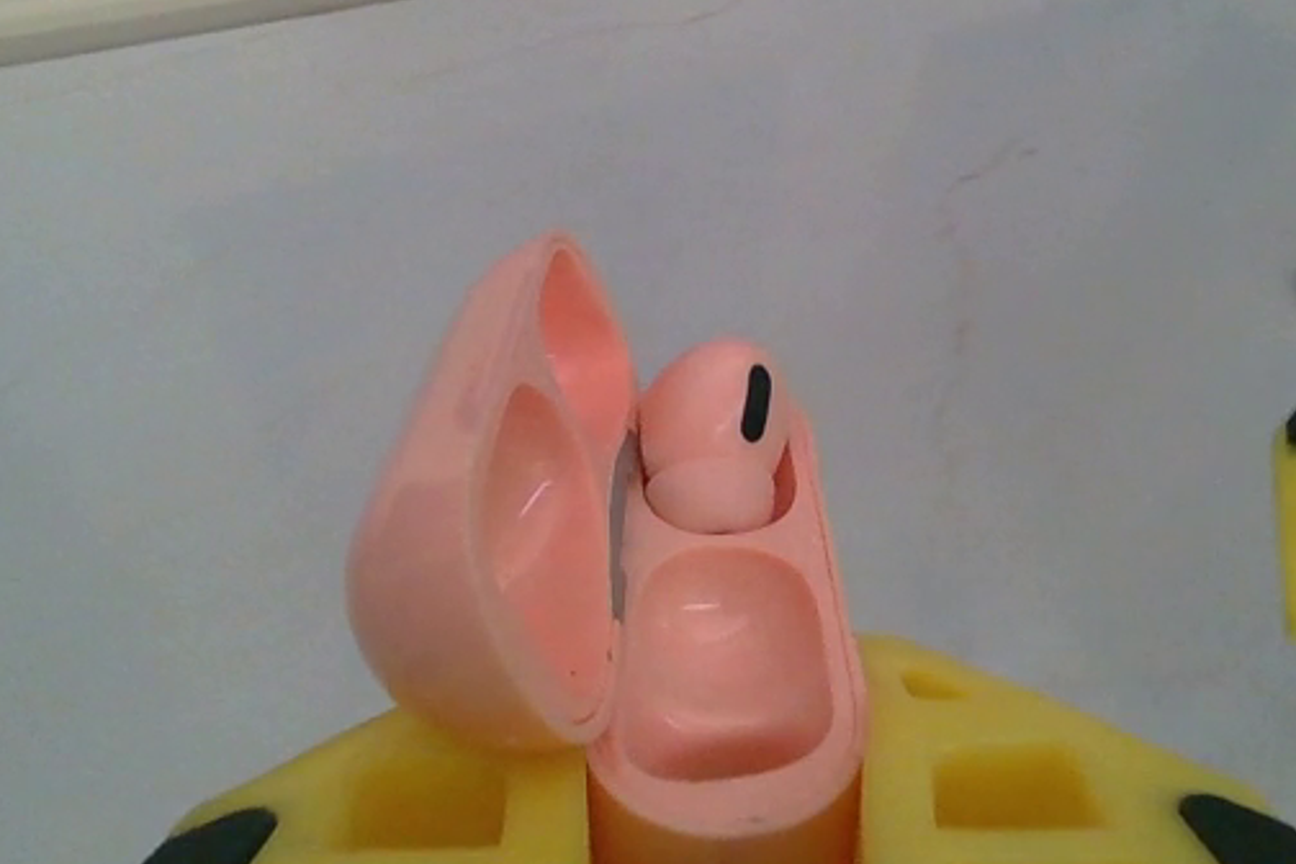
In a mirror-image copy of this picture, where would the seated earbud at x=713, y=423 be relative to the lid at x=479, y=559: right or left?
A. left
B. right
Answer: A.
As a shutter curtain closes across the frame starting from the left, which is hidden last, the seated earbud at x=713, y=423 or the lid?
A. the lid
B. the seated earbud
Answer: B.
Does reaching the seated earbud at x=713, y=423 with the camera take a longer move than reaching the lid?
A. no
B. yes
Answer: B.
